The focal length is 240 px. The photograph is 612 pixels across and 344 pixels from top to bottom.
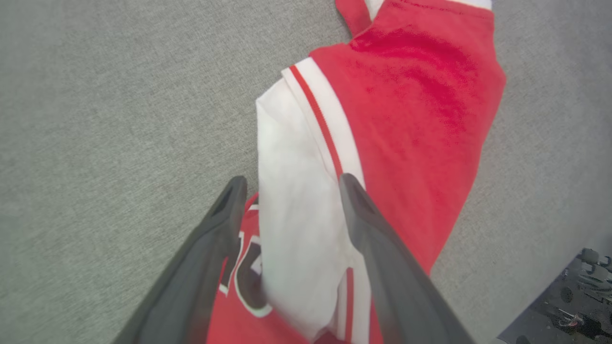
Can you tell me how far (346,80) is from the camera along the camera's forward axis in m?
0.120

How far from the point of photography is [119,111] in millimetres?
153

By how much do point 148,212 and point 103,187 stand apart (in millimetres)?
34

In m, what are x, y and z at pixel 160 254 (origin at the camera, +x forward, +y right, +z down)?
(0.135, -0.084, 0.053)

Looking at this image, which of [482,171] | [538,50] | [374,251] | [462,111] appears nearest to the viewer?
[374,251]

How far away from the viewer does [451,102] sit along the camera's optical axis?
125 mm

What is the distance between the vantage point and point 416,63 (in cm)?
12.3

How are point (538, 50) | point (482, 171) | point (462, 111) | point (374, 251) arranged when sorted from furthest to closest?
point (538, 50) > point (482, 171) > point (462, 111) > point (374, 251)

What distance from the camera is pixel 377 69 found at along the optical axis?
0.124 metres

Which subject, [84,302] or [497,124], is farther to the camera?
[497,124]

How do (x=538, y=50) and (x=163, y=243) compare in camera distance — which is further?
(x=538, y=50)

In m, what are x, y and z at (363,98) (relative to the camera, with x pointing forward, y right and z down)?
(0.120, 0.031, -0.034)

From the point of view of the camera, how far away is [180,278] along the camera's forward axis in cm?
6.0

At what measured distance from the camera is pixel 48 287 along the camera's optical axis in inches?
5.02

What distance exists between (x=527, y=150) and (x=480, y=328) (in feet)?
0.444

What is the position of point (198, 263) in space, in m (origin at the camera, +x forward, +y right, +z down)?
(0.065, -0.030, 0.028)

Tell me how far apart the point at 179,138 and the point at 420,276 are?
150 mm

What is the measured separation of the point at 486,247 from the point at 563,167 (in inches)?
3.92

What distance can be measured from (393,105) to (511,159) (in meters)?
0.122

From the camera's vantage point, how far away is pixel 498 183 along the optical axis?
166mm

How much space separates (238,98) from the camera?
159 millimetres

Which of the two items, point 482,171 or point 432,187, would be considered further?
point 482,171

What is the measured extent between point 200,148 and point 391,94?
11.9 centimetres
